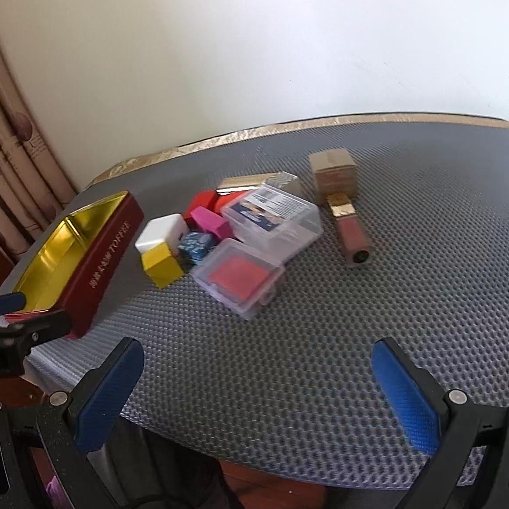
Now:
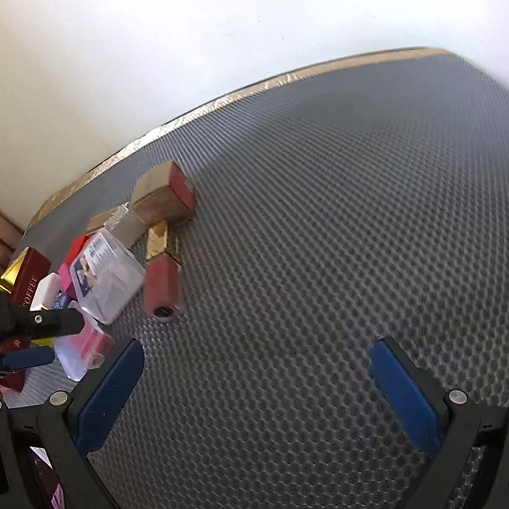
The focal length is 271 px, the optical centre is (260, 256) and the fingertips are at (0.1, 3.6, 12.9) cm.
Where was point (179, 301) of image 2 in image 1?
[367, 254]
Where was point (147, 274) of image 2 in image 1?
[337, 227]
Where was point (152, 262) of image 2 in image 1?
[343, 219]
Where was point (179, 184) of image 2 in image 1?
[351, 170]
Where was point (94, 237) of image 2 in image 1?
[255, 190]
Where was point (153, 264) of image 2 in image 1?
[344, 220]
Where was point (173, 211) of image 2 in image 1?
[349, 187]
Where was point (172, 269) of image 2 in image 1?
[362, 228]
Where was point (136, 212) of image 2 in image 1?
[316, 178]
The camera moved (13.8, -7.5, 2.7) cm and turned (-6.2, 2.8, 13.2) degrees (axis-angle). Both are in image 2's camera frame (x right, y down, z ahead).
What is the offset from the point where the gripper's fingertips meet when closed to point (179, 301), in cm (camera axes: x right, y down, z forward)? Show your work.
Same point in image 1: (367, 254)
Lens distortion: small
Corrected for the turn = (367, 254) rotated by (6.2, -2.8, -13.2) degrees = (347, 202)
Disparity in x = 347 - 179 = 168 px
Pixels from centre = 347 - 260 = 87 px
Depth = (focal length × move right - pixels from centre × move ahead) / disparity = (271 × 13.8 - 87 × 2.7) / 168 = (3739.8 - 234.9) / 168 = 3504.9 / 168 = 20.9 cm
Right of the camera ≈ -6.5 cm
Down from the camera ≈ 3.6 cm
From the fingertips = (right, down, depth) - fingertips = (-6.5, 3.6, 20.9) - (0.1, 3.6, 12.9) = (-6.6, 0.0, 8.0) cm
Between the fingers? no
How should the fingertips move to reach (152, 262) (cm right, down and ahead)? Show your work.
Same point in image 1: (343, 219)
Lens distortion: small
Corrected for the turn = (343, 219) rotated by (6.2, -2.8, -13.2) degrees = (317, 173)
Disparity in x = 317 - 152 = 165 px
Pixels from centre = 317 - 260 = 57 px
Depth = (focal length × move right - pixels from centre × move ahead) / disparity = (271 × 13.8 - 57 × 2.7) / 165 = (3739.8 - 153.9) / 165 = 3585.9 / 165 = 21.7 cm
Right of the camera ≈ -9.2 cm
Down from the camera ≈ 0.4 cm
From the fingertips = (right, down, depth) - fingertips = (-9.2, 0.4, 21.7) - (0.1, 3.6, 12.9) = (-9.3, -3.2, 8.8) cm
Between the fingers? no
